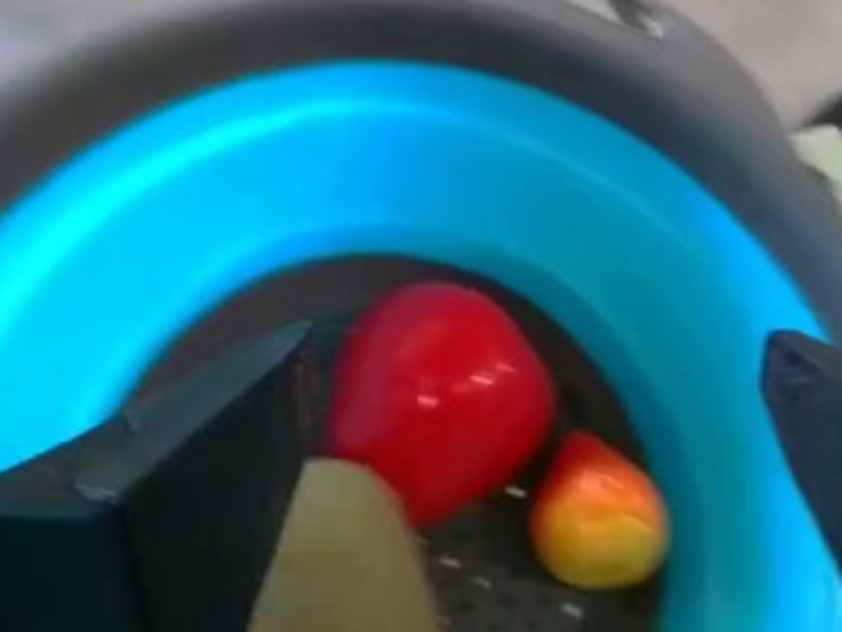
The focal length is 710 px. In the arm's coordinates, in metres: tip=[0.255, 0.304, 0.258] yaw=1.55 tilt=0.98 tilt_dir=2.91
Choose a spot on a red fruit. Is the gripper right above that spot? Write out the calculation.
Red fruit: pixel (442, 385)
Going straight down, the gripper lands at: (434, 484)
Error right in the picture ~ 0.000 m
Error up in the picture ~ 0.021 m
Picture right, in the arm's axes = (cos(yaw), sin(yaw)) = (cos(1.55), sin(1.55)) = (0.021, 1.000)
Picture up, in the arm's axes = (-sin(yaw), cos(yaw)) = (-1.000, 0.021)
Move = error right * picture right + error up * picture up = 0.000 * (0.021, 1.000) + 0.021 * (-1.000, 0.021) = (-0.021, 0.000) m
New position = tip + move = (0.255, 0.304) + (-0.021, 0.000) = (0.234, 0.304) m
Length of the move = sqrt((-0.021)**2 + 0.000**2) = 0.021 m
Lined up (within 0.02 m)? 0.021 >= 0.02, so no
